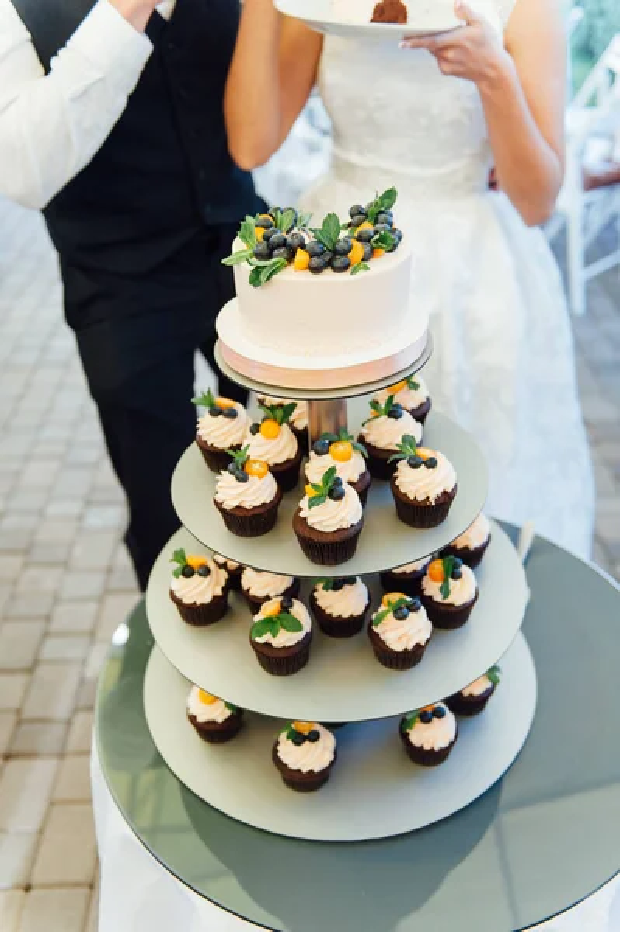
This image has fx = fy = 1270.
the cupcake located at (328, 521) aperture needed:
0.07 meters
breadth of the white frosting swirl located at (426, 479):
0.06 meters
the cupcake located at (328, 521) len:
0.10 meters
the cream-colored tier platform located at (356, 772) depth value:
1.48 meters
